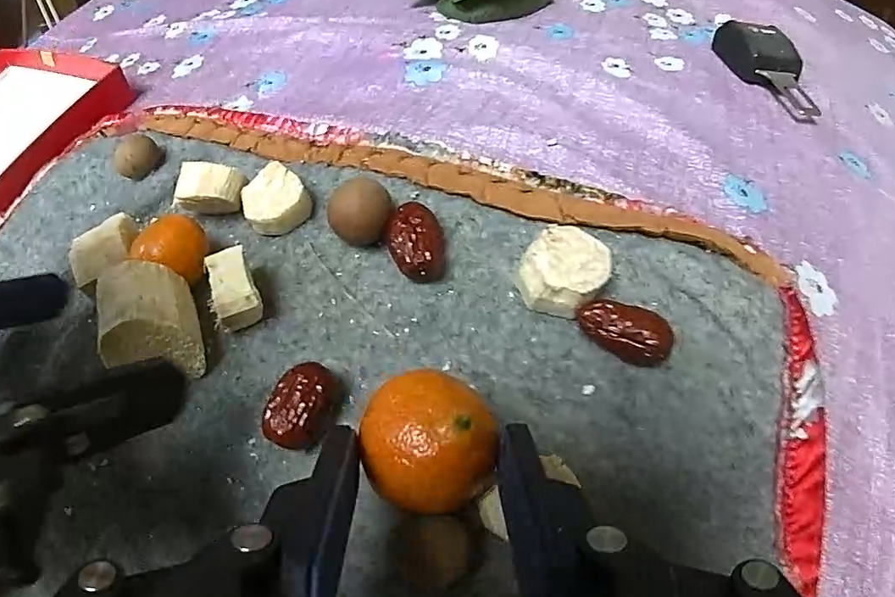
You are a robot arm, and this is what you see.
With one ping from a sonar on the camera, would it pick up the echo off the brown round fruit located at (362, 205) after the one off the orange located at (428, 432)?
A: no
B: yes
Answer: B
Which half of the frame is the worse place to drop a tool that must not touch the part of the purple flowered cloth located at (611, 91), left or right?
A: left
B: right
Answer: B
